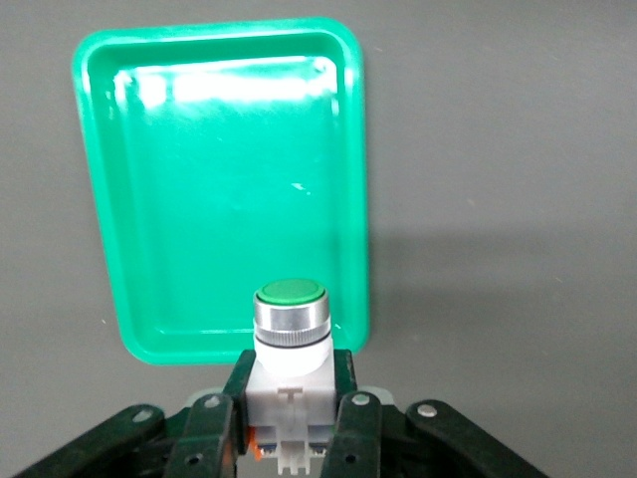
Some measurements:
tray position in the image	x=199, y=178
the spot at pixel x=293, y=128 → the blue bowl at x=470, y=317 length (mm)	Not found
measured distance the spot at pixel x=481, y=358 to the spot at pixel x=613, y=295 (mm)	156
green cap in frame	Yes
